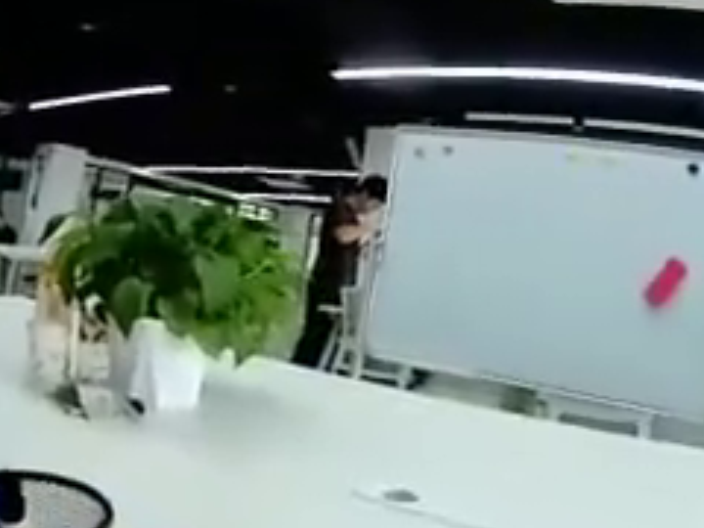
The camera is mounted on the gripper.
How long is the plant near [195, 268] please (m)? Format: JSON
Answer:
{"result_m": 0.36}
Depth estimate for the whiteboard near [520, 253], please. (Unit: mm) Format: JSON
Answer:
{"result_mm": 1418}
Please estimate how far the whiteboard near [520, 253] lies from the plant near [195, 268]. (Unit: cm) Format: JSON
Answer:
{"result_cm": 89}
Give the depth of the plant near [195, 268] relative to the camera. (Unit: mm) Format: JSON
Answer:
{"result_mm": 774}
